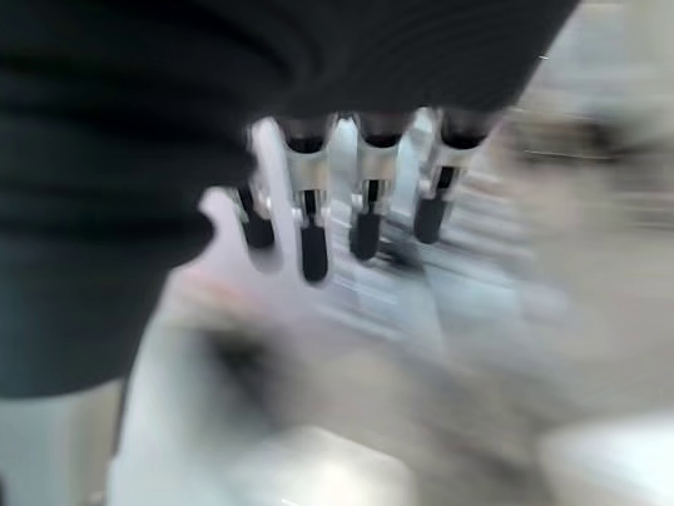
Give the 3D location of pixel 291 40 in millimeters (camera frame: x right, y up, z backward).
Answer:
(-8, 34, -68)

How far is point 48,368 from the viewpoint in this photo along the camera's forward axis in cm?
6.2

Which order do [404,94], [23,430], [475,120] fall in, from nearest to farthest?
1. [23,430]
2. [404,94]
3. [475,120]

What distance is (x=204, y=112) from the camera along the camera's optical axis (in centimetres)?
6.4

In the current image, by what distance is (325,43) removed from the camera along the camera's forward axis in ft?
0.24

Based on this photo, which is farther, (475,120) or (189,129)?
(475,120)

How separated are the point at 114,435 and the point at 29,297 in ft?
0.13

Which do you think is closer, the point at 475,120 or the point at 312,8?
the point at 312,8

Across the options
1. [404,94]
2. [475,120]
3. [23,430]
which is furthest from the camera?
[475,120]

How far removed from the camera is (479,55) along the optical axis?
97mm

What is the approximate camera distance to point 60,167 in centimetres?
5.3

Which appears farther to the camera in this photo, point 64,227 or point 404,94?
point 404,94

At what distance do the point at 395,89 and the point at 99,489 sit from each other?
114 mm

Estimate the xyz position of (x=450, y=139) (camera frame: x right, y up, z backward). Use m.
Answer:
(0.044, 0.044, -0.162)

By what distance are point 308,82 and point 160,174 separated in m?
0.04

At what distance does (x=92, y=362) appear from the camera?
0.07m

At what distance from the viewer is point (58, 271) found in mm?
59

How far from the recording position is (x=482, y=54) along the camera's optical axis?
0.317 ft

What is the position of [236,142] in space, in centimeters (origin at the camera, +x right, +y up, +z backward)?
(-1.8, 1.9, -7.1)

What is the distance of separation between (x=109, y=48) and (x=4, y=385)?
0.06m

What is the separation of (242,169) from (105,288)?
3.2 cm

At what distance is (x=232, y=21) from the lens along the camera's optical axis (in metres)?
0.06
